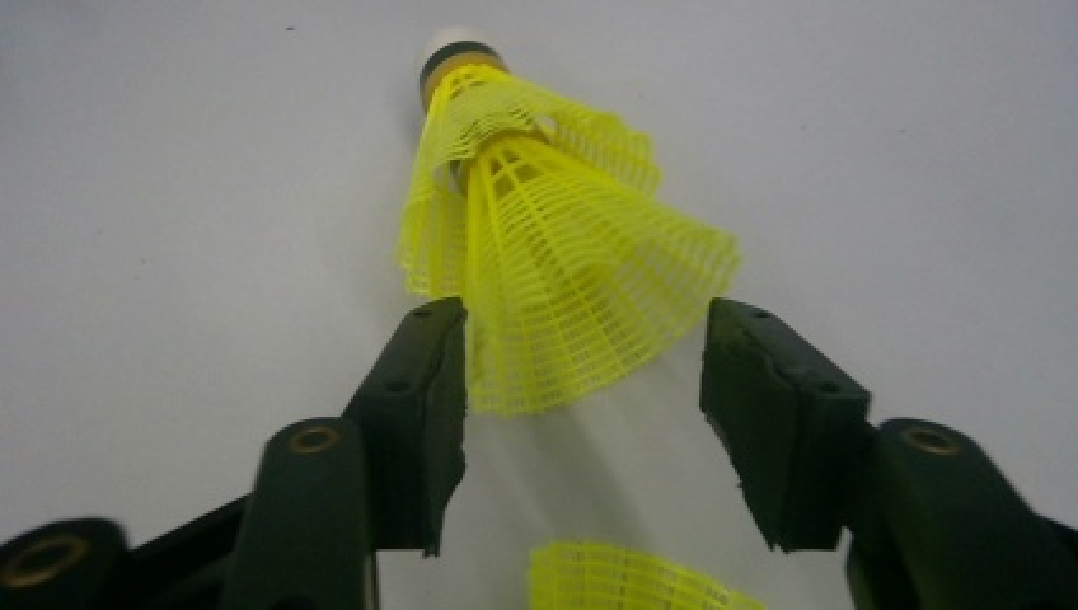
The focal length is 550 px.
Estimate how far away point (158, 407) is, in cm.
14.0
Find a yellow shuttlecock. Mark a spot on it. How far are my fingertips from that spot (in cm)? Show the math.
Where the fingertips would meet: pixel (581, 337), depth ≈ 11.2 cm
Yellow shuttlecock: pixel (573, 242), depth ≈ 12.3 cm
Forward = object depth - fingertip depth = 12.3 - 11.2 = 1.1 cm
Right of the fingertips ≈ -0.1 cm
Down from the fingertips ≈ -2.0 cm
Total distance = √(forward² + right² + down²) = √(1.1² + (-0.1)² + (-2.0)²) = 2.3 cm
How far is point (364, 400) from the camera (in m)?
0.069
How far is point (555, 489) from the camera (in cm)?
14.1
